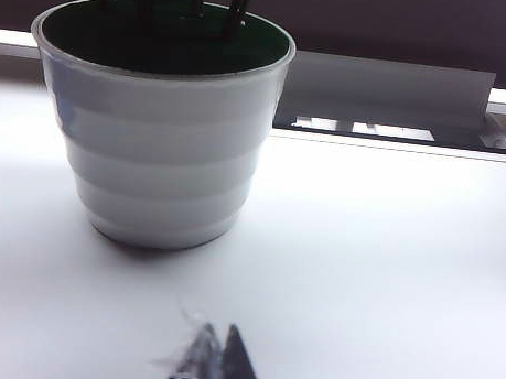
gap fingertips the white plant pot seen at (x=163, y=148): 0.201 m
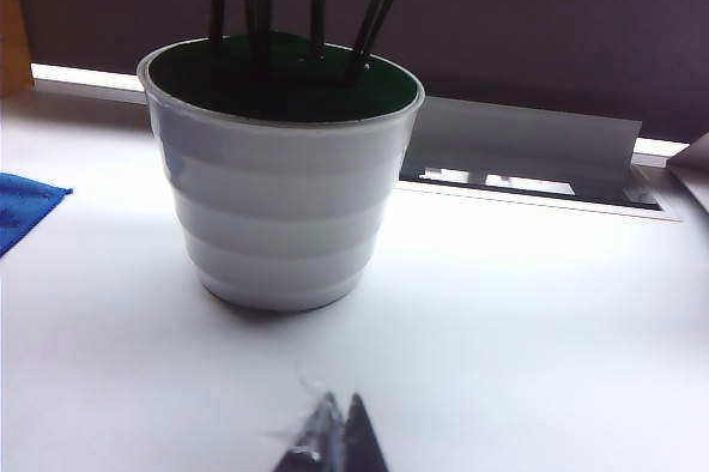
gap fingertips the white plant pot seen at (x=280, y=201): 0.201 m
